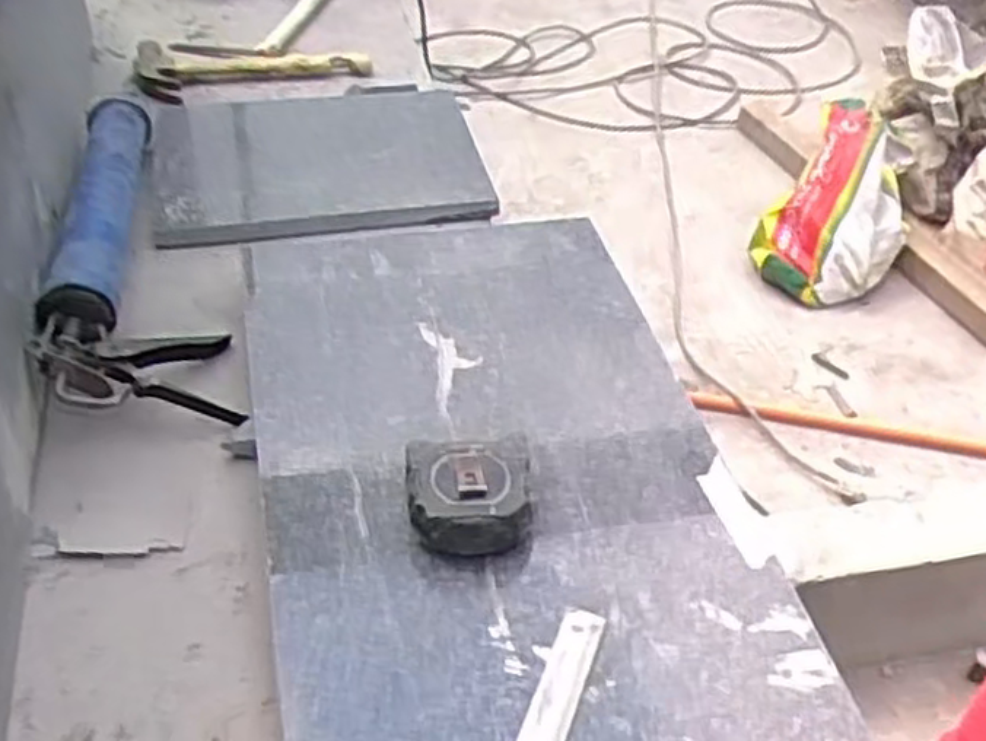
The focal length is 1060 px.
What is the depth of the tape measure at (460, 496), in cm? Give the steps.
Edge pixels: (405, 493), (530, 493)
Actual size across the view ≈ 8.3 cm
Size in pixels = 530 − 405 = 125 px
Distance from the camera = focal length × actual size / size in pixels = 1060 × 8.3 / 125 = 70.4 cm
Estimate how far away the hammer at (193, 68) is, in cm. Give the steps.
Edge pixels: (133, 61), (370, 76)
Actual size across the view ≈ 28.9 cm
Size in pixels = √((370 − 133)² + (76 − 61)²) = 237 px
Distance from the camera = focal length × actual size / size in pixels = 1060 × 28.9 / 237 = 129.3 cm
